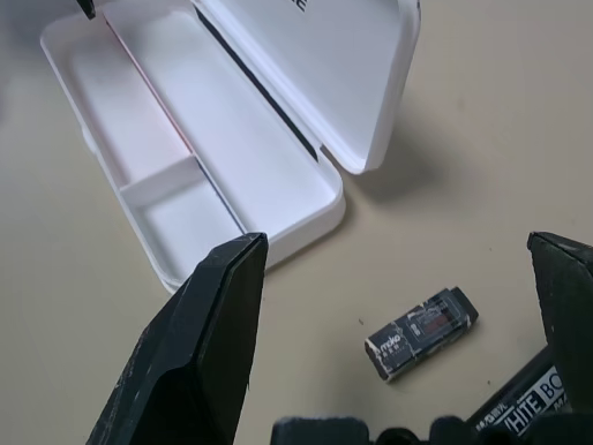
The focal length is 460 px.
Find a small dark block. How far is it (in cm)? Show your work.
Position in the image: (420, 330)
Endpoints: (373, 363), (467, 301)
Span in pixels = sqrt((467 - 373)^2 + (363 - 301)^2) = 113 px
True span: about 4.3 cm
Distance from the camera = focal length * true span / span in pixels = 460 * 4.3 / 113 = 17.5 cm
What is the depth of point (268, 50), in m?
0.231
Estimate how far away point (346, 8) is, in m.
0.171
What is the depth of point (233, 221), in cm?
19.5
